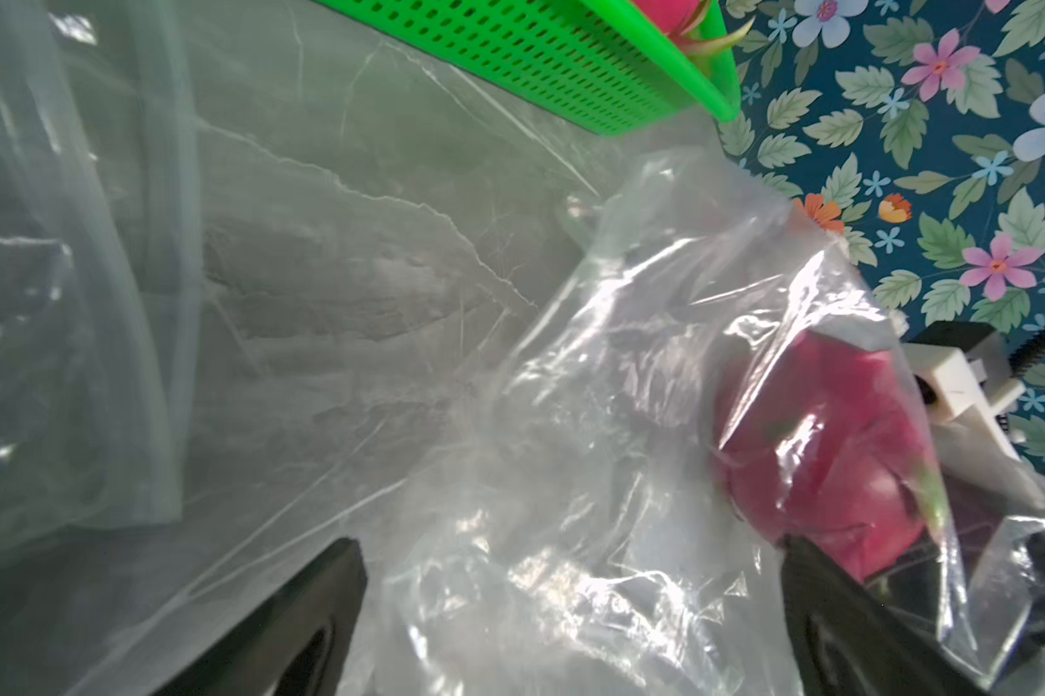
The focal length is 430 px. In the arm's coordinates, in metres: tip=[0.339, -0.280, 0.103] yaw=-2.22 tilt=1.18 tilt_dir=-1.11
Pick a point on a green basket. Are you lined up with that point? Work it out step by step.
Green basket: at (507, 4)
Where the gripper would land, going straight down: (388, 563)
Offset right in the picture ~ -0.025 m (as if seen from straight overhead; perspective puts the point's pixel right of the landing spot)
Offset up in the picture ~ 0.200 m
Picture right, in the arm's axes = (cos(yaw), sin(yaw)) = (cos(-2.22), sin(-2.22)) = (-0.605, -0.797)
Picture up, in the arm's axes = (-sin(yaw), cos(yaw)) = (0.797, -0.605)
Move = offset right * picture right + offset up * picture up = -0.025 * (-0.605, -0.797) + 0.200 * (0.797, -0.605) = (0.175, -0.101) m
New position = tip + move = (0.339, -0.280) + (0.175, -0.101) = (0.514, -0.381) m
Distance to move = sqrt(0.175**2 + (-0.101)**2) = 0.202 m
Lined up (within 0.02 m)? 0.202 >= 0.02, so no
